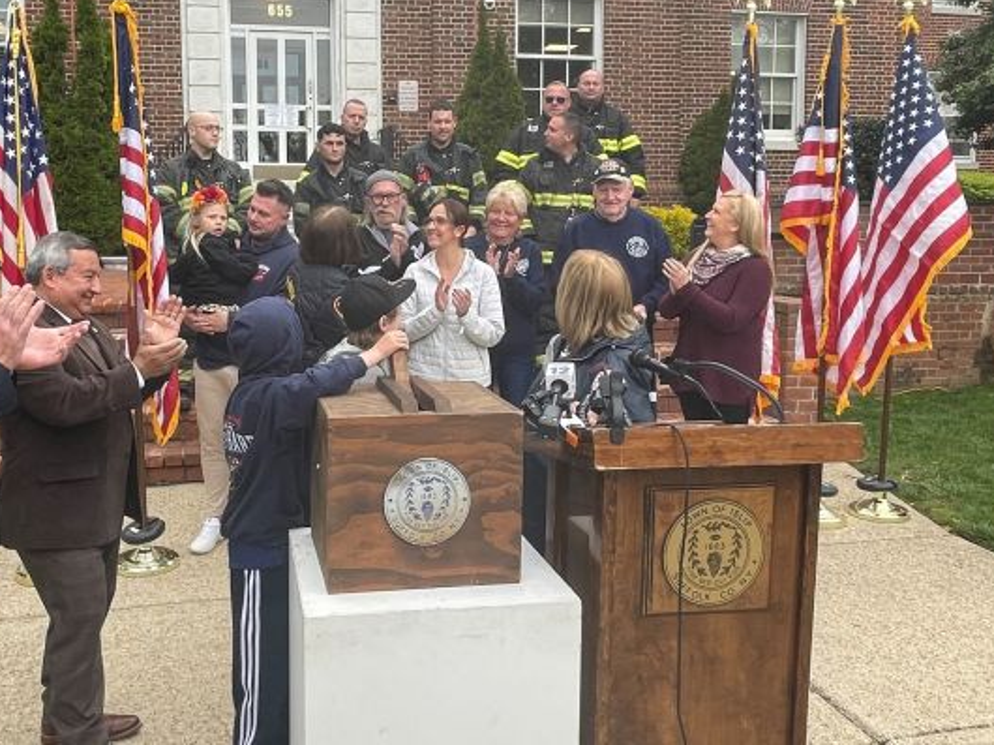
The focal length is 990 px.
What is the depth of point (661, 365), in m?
2.895
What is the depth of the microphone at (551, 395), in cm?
321.5
